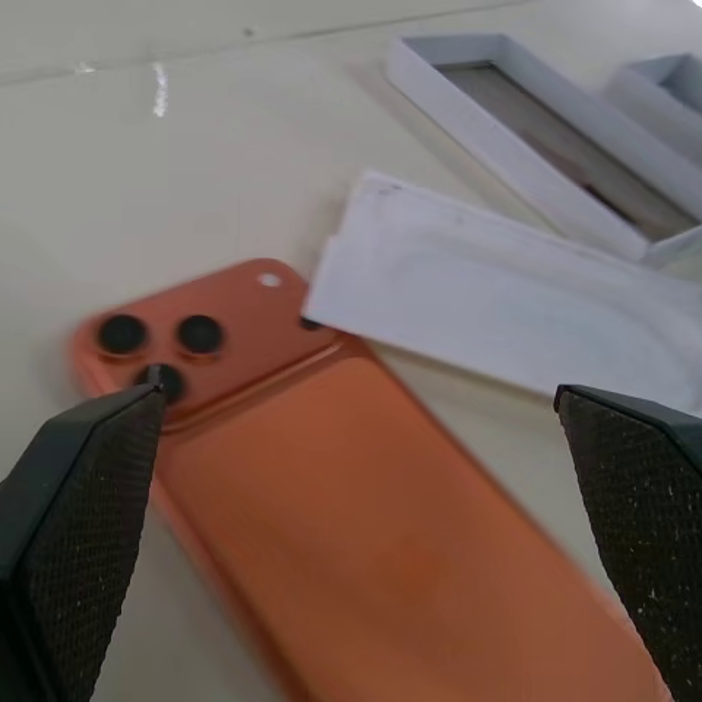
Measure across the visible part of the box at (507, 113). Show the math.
Physical span ≈ 18.0 cm
Edges: (401, 39), (695, 245)
Span in pixels = √((695 − 401)² + (245 − 39)²) = 359 px
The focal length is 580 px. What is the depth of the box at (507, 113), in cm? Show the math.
Depth = focal length × physical span ÷ span in pixels = 580 × 18.0 ÷ 359 = 29.1 cm
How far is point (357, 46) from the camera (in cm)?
33.6
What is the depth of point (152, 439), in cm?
9.6
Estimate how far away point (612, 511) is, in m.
0.084
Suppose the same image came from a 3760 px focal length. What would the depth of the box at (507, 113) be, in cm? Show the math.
Depth = focal length × physical span ÷ span in pixels = 3760 × 18.0 ÷ 359 = 188.5 cm
